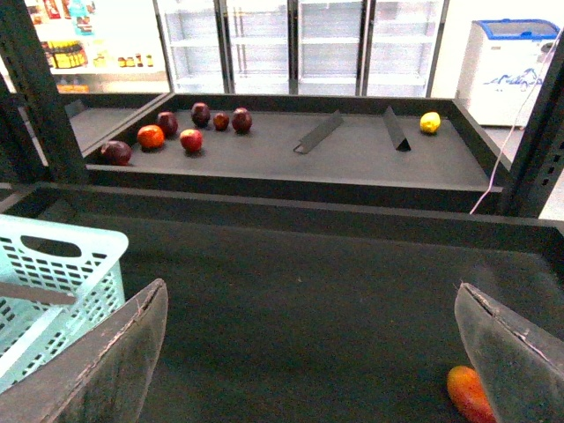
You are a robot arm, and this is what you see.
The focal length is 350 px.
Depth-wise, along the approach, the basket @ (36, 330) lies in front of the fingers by 19 centimetres.
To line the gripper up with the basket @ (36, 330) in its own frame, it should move 27 centimetres to the left and 22 centimetres down.
